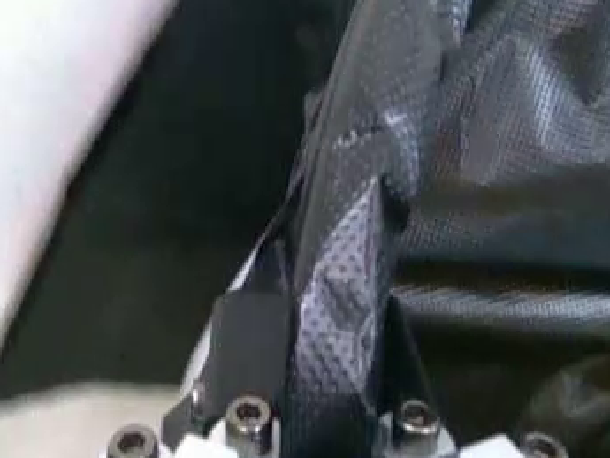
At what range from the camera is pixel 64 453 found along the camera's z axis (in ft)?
1.365

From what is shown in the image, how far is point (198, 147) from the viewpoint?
0.257 m

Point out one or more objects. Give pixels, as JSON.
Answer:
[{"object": "garbage bag", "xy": [568, 117]}]

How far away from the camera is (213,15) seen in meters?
0.227

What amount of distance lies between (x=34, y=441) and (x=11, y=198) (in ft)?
0.534

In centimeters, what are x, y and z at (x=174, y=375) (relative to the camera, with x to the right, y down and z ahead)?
(-8.1, 6.8, 34.3)

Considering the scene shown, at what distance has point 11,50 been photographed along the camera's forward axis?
0.277m

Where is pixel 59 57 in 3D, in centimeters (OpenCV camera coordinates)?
(-12.5, -6.5, 28.4)

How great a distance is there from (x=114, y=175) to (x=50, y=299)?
0.212 ft

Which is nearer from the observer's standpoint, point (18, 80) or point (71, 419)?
point (18, 80)

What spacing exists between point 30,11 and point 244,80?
11.4cm

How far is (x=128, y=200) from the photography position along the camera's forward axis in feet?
0.851

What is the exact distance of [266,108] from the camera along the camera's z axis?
0.260 metres

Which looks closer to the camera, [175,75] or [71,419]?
[175,75]

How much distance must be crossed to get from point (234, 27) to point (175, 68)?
2.7 cm

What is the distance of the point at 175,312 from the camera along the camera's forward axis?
31.1 cm

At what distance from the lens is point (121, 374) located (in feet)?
1.068
